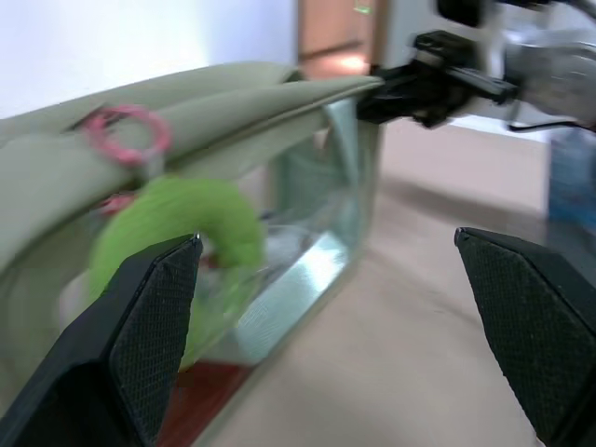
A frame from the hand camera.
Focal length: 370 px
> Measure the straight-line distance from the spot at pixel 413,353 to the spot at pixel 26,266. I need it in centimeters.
roughly 21.7 cm
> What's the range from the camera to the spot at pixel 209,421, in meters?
roughly 0.194 m
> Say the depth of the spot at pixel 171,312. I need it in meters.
roughly 0.078 m
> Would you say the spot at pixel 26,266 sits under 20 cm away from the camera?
yes
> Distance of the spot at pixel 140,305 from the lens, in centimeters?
roughly 6.5 cm
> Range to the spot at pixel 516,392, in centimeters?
roughly 7.4 cm
